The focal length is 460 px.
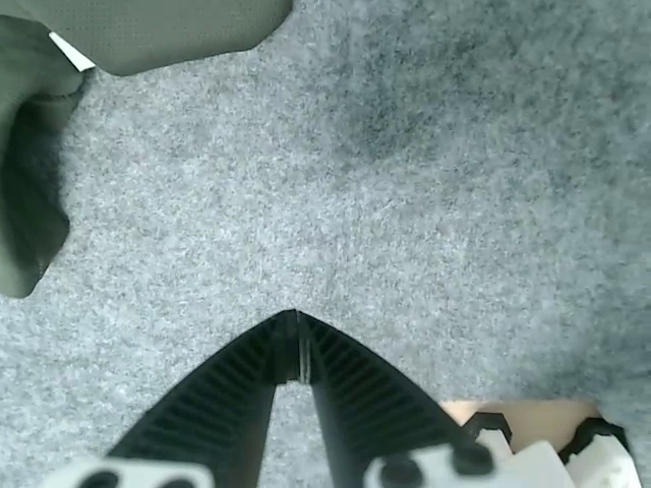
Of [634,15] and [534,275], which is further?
[534,275]

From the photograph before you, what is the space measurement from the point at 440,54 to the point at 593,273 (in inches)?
4.31

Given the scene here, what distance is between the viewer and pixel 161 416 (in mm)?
90

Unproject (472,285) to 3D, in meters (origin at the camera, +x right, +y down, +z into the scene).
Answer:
(0.062, 0.017, 0.192)

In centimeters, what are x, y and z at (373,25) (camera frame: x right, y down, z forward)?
(1.7, -7.6, 16.0)

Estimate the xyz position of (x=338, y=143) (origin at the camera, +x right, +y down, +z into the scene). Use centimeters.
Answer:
(0.5, -3.9, 17.4)

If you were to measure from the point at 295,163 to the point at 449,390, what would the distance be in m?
0.123

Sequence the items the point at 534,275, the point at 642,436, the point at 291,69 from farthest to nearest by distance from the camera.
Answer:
1. the point at 642,436
2. the point at 534,275
3. the point at 291,69

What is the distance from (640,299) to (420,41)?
141mm

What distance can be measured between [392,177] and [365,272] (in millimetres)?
42

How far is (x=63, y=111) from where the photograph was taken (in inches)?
6.62

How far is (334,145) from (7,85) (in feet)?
0.348

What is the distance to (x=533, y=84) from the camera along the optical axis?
0.545ft

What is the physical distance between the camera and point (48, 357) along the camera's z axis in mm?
211

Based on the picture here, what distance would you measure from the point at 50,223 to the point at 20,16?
0.074m

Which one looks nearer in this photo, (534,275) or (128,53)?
(128,53)

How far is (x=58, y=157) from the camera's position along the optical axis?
0.585ft

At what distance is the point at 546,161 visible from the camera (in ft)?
0.576

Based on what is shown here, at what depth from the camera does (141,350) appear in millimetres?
209

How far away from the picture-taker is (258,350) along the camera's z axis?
0.115 metres

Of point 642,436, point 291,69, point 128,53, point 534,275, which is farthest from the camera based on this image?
point 642,436

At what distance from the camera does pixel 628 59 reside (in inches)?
6.41
